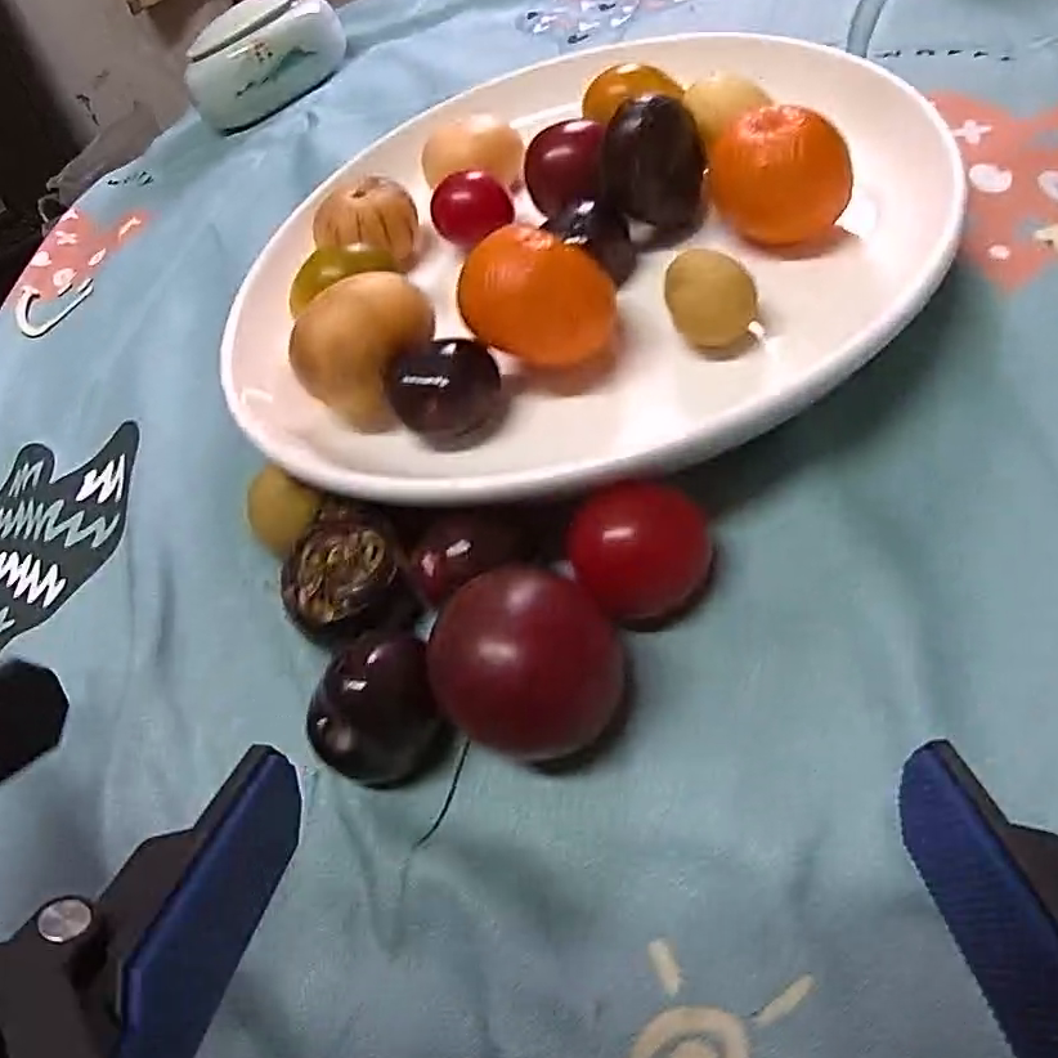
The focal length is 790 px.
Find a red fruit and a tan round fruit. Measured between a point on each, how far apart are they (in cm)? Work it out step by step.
Red fruit: at (525, 662), depth ≈ 14.9 cm
Tan round fruit: at (712, 296), depth ≈ 20.4 cm
Gap across the image ≈ 9.8 cm
Depth gap = 20.4 - 14.9 = 5.5 cm
Straight-line distance = √(gap across the image² + depth gap²) = √(9.8² + 5.5²) = 11.2 cm
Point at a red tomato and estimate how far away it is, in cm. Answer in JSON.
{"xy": [469, 202], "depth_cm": 26.7}
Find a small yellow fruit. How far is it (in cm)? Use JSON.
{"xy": [282, 505], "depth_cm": 21.2}
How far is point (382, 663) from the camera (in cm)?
16.1
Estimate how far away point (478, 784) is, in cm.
16.8
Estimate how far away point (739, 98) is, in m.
0.240
